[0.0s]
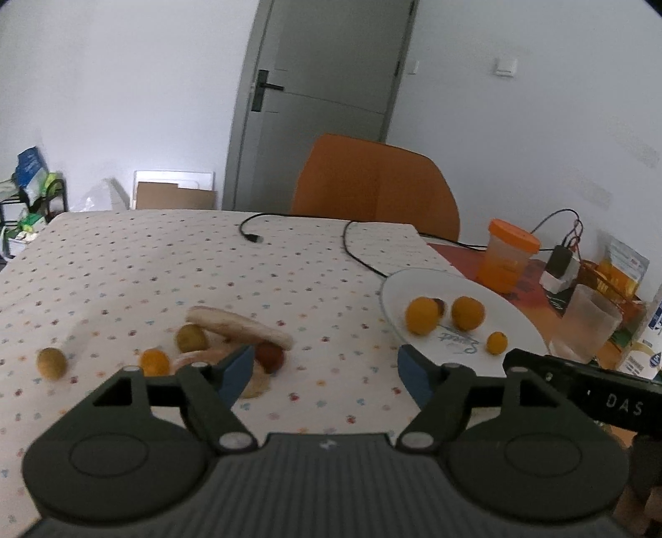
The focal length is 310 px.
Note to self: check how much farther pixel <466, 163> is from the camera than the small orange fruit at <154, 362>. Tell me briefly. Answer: Looks like 94.9 cm.
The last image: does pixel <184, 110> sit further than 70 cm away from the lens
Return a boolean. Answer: true
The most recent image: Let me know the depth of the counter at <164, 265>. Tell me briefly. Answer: It's roughly 33.2 cm from the lens.
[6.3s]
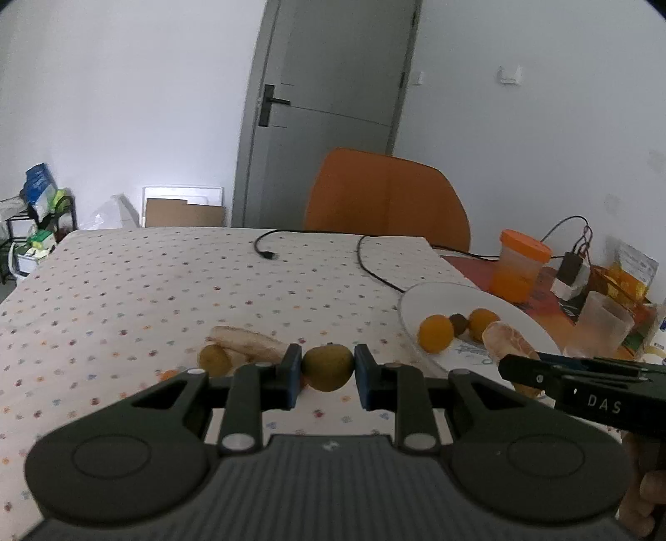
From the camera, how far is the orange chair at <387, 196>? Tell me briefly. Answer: The depth is 80.9 cm.
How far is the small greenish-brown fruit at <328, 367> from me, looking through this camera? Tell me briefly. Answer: About 13.7 cm from the camera.
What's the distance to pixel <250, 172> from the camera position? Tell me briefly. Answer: The depth is 157.7 cm.
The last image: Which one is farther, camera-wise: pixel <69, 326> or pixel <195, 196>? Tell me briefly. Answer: Pixel <195, 196> is deeper.
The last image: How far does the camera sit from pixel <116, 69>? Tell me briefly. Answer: I'd say 105.1 cm.
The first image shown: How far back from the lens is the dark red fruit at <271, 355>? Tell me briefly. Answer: 23.1 cm or so.
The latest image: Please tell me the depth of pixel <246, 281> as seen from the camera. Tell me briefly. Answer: Roughly 37.8 cm.
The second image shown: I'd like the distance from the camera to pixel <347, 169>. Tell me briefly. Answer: Roughly 73.7 cm.
